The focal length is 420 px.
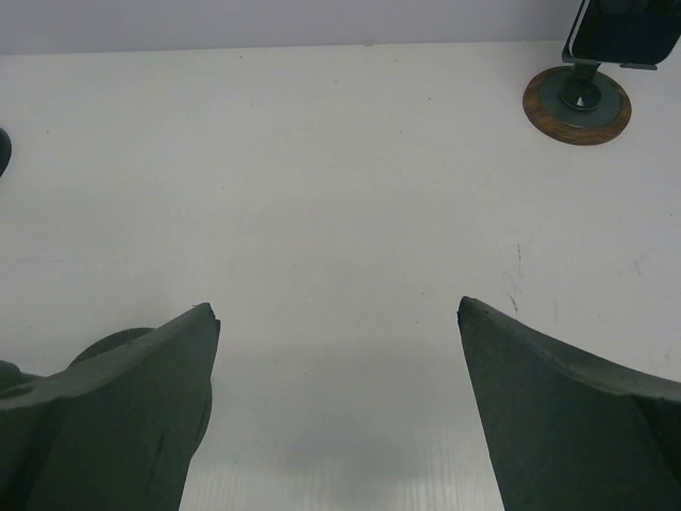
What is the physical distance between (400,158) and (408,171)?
16 millimetres

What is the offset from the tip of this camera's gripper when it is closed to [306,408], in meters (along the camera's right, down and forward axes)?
(-0.022, 0.083, 0.133)

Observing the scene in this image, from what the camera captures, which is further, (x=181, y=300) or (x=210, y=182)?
(x=210, y=182)

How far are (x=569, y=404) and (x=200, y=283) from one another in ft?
0.964

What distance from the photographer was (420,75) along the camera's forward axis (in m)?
0.412

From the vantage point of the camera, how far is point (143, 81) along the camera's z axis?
43.2 cm

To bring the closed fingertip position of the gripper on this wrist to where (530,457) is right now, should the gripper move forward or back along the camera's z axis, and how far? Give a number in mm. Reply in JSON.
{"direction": "back", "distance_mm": 54}

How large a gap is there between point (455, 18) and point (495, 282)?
273 mm

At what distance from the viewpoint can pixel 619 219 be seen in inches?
12.99

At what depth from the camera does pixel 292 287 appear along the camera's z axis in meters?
0.322

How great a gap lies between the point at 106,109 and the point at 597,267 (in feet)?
1.552

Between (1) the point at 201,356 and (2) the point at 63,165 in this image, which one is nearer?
(1) the point at 201,356

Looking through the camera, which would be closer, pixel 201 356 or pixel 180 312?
pixel 201 356

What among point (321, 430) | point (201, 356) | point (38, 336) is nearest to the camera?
point (201, 356)

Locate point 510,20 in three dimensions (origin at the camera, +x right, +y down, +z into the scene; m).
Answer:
(0.167, -0.238, 0.407)

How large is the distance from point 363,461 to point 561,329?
0.547 feet

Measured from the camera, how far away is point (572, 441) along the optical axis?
0.077 m

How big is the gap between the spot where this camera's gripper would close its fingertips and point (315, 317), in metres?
0.164

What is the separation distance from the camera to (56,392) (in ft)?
0.245

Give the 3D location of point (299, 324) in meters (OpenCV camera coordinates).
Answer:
(-0.031, 0.047, 0.309)

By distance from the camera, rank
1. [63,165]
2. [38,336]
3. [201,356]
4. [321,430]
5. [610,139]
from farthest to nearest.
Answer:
[63,165] → [610,139] → [38,336] → [321,430] → [201,356]

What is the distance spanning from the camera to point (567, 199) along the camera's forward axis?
0.341 metres

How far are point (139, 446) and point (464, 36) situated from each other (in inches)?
18.22

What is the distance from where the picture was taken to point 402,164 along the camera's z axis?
366 millimetres

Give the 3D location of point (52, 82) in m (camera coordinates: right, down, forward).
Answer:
(-0.309, -0.191, 0.439)

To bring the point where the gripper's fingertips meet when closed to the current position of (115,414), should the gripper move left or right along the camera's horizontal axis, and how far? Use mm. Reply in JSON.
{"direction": "left", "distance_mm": 44}

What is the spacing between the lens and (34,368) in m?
0.306
